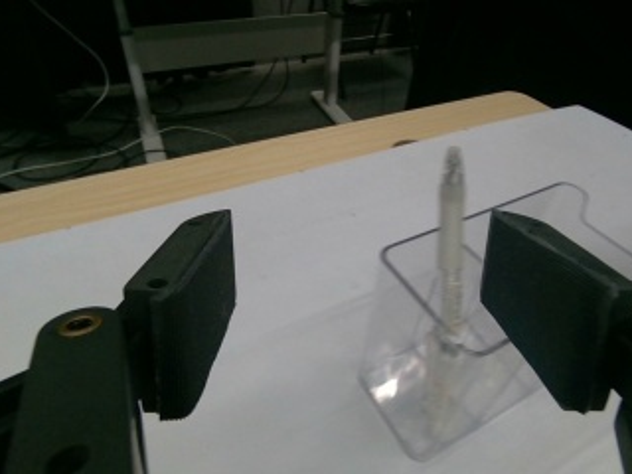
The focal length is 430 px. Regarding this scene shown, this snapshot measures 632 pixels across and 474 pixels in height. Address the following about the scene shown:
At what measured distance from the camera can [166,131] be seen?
1.604 metres

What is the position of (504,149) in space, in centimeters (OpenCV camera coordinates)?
(20.0, -9.3, 44.6)

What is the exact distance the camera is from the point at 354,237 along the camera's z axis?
33.7cm

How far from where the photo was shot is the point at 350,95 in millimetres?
1910

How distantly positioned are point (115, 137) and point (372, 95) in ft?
3.537

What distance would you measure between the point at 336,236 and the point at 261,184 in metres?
0.091

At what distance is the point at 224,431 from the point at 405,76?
2.133 metres

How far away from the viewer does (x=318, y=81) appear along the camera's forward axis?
1.979m

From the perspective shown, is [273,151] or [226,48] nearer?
[273,151]

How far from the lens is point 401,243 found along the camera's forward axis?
0.188m

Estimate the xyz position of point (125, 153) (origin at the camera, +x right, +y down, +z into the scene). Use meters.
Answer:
(-0.656, -0.290, 1.493)

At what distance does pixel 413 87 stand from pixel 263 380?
1352mm

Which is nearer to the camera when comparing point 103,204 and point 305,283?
point 305,283

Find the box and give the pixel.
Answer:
(496, 326)

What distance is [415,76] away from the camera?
1383 millimetres

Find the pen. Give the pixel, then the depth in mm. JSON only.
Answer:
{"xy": [449, 257], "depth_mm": 196}

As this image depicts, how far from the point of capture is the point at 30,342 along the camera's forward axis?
25.9 centimetres

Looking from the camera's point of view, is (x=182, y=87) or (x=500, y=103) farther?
(x=182, y=87)

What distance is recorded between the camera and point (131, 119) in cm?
164.3
